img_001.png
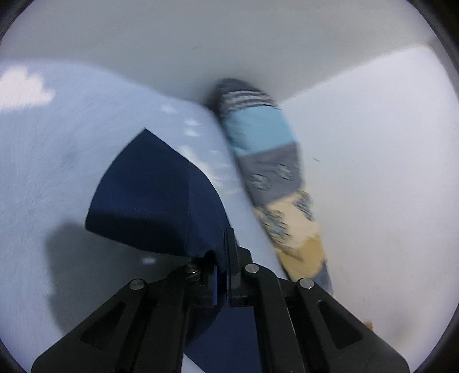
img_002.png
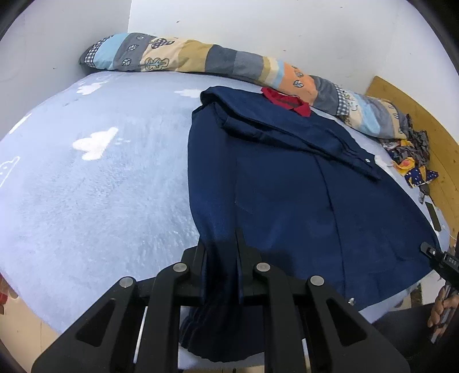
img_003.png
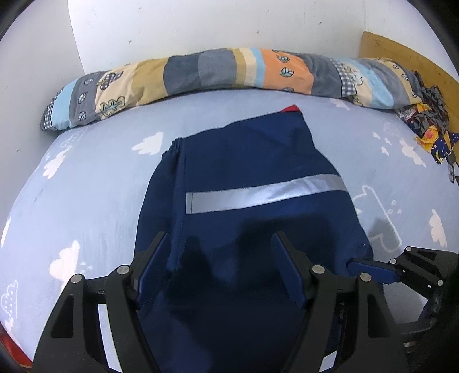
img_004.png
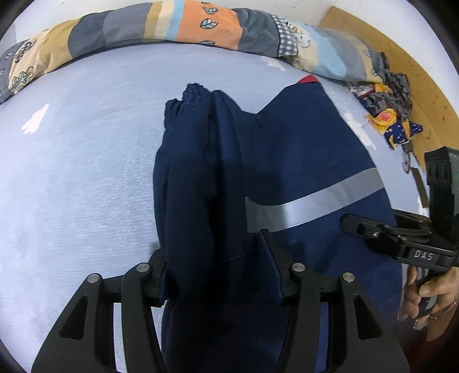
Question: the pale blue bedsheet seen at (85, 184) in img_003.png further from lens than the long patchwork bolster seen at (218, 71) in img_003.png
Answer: nope

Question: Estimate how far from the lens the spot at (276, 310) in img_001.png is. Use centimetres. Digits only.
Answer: 4.7

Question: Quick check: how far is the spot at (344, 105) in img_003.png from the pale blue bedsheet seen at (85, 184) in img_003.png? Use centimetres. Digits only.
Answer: 77.2

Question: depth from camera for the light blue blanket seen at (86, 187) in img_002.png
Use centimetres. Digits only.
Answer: 18.2

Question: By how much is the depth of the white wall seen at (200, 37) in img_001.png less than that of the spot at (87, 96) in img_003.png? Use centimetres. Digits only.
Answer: 20.2

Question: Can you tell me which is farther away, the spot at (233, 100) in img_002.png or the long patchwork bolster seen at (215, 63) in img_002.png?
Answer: long patchwork bolster seen at (215, 63) in img_002.png

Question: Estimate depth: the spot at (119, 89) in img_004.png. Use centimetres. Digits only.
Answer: 22.9

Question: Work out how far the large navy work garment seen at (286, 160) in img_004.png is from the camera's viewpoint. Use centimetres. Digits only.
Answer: 15.4

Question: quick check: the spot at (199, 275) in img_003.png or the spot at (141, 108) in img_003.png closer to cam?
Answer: spot at (199, 275) in img_003.png

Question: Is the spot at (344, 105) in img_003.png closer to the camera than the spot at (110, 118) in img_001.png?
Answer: nope

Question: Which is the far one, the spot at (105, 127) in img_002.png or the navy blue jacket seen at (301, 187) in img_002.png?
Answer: spot at (105, 127) in img_002.png

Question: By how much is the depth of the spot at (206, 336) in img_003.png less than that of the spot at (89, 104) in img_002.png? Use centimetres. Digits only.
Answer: 22.6

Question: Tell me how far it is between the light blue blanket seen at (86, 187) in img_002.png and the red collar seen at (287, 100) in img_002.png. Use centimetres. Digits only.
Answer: 58.8

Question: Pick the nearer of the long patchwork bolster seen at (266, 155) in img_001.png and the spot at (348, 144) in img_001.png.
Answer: long patchwork bolster seen at (266, 155) in img_001.png

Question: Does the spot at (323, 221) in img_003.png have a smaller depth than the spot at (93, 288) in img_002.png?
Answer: nope

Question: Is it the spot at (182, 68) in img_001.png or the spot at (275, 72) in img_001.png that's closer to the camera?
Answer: spot at (182, 68) in img_001.png

